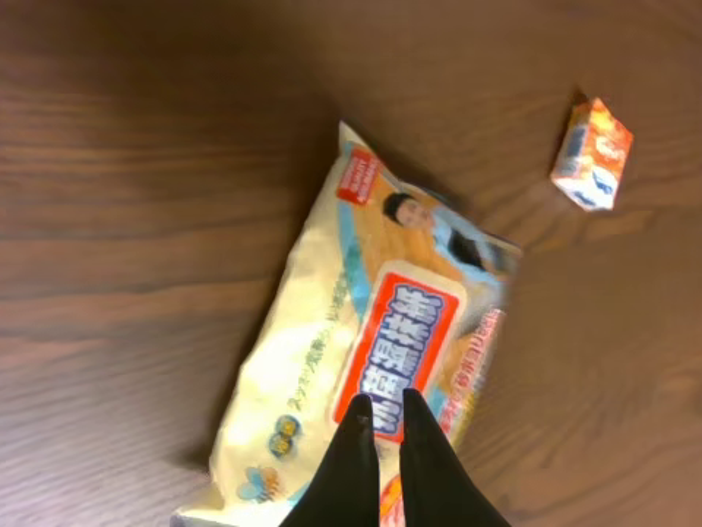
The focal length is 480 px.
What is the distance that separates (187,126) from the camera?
23.7 centimetres

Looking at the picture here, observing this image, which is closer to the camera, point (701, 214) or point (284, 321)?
point (284, 321)

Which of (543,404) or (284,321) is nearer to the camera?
(284,321)

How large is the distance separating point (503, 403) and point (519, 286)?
0.090m

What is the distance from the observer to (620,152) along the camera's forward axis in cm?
37.0

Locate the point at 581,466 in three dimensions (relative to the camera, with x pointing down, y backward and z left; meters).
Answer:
(0.178, -0.405, -0.203)

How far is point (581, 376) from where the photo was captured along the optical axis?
1.319ft

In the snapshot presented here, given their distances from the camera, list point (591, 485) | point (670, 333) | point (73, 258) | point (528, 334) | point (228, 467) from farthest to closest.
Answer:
1. point (670, 333)
2. point (591, 485)
3. point (528, 334)
4. point (228, 467)
5. point (73, 258)

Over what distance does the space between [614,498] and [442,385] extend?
11.78 inches

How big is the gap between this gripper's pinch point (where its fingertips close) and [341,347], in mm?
159

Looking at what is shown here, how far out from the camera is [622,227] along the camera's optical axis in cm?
42.8

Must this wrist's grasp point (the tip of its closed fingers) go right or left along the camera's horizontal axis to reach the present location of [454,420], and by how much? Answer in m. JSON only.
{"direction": "right", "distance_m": 0.055}

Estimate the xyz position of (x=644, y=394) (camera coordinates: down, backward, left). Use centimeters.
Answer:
(13.1, -45.6, -29.3)

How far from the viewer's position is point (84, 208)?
216 mm

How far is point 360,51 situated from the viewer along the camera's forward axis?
284mm

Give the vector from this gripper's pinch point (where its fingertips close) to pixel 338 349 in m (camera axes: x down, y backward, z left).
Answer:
(0.011, -0.158, 0.011)

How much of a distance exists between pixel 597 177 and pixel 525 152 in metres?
0.060

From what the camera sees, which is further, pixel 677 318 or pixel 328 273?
pixel 677 318

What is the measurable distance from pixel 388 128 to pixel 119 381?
0.668 ft

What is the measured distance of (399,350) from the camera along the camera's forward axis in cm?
26.1

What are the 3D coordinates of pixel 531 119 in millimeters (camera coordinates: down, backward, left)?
(-112, -361, -141)

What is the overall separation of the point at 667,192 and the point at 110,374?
518mm

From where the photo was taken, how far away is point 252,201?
0.833 ft

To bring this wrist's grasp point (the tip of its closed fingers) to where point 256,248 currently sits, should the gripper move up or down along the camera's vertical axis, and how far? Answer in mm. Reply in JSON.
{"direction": "up", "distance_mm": 43}

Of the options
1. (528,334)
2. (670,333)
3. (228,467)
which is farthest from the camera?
(670,333)

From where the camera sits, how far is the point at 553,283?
379 mm
